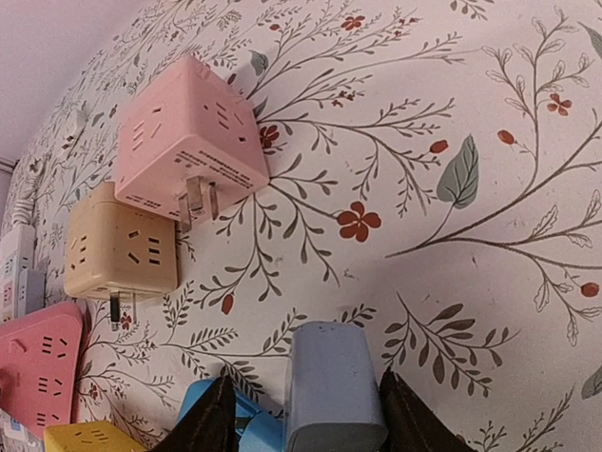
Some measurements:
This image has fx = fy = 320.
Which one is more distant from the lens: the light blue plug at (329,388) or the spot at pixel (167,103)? The spot at pixel (167,103)
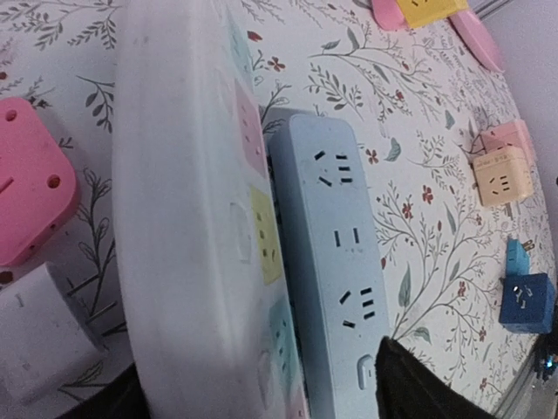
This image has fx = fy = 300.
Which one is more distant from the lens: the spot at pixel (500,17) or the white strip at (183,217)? The spot at pixel (500,17)
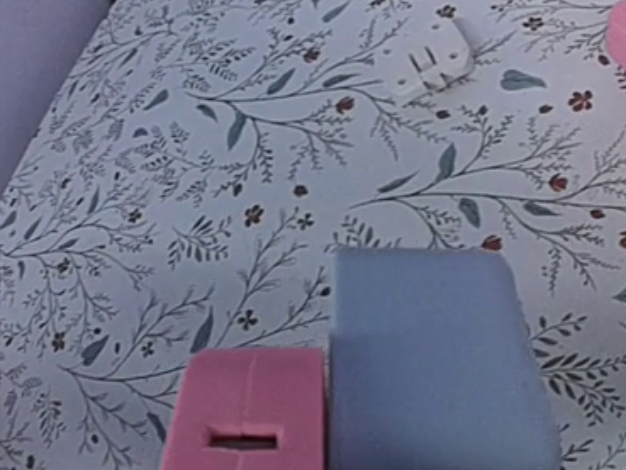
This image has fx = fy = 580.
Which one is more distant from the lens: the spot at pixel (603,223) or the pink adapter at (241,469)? The spot at pixel (603,223)
